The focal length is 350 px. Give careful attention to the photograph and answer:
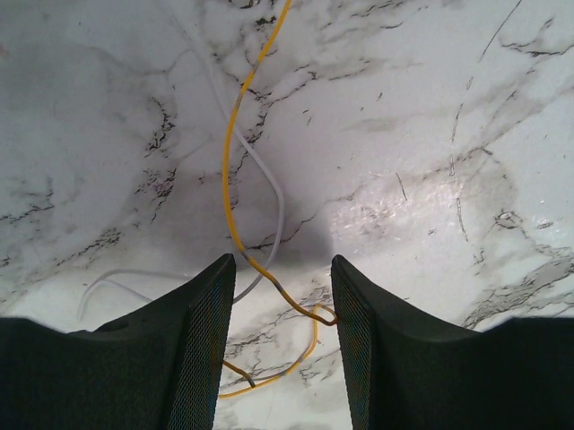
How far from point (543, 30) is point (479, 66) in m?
0.025

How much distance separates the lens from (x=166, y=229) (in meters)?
0.144

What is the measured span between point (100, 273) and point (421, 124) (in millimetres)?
146

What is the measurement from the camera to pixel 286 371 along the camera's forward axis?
17.9 cm

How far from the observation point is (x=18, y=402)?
0.115 ft

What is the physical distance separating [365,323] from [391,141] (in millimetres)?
81

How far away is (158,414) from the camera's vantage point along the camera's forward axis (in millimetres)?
68

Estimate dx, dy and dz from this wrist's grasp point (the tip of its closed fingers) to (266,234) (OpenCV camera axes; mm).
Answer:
(-2, -10, -1)

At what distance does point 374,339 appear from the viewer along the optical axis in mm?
76

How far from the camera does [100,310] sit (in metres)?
0.155

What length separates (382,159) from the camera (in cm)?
14.1

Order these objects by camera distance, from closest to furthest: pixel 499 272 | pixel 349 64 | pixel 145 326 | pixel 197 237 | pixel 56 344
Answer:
pixel 56 344, pixel 145 326, pixel 349 64, pixel 197 237, pixel 499 272

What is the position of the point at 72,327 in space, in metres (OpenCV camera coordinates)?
(-0.097, 0.050, 0.157)

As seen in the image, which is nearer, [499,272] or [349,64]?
[349,64]

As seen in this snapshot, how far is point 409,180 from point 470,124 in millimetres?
32

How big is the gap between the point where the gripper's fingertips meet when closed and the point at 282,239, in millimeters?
9

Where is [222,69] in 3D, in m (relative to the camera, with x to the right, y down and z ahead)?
(-0.022, -0.051, 0.123)

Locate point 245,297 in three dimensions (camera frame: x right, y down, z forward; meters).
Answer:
(-0.019, 0.037, 0.160)

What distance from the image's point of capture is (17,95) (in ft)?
0.393

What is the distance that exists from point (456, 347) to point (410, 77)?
0.112m

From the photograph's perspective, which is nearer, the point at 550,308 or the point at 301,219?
the point at 301,219

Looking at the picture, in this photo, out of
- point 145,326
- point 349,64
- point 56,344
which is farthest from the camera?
point 349,64

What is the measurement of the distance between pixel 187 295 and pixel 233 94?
72mm

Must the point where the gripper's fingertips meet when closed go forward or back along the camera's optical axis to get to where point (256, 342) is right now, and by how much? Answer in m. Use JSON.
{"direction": "forward", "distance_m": 0.020}

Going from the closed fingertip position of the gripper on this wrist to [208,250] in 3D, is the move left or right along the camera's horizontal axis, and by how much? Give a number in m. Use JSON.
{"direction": "left", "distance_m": 0.027}

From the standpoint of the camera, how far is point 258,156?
136 mm
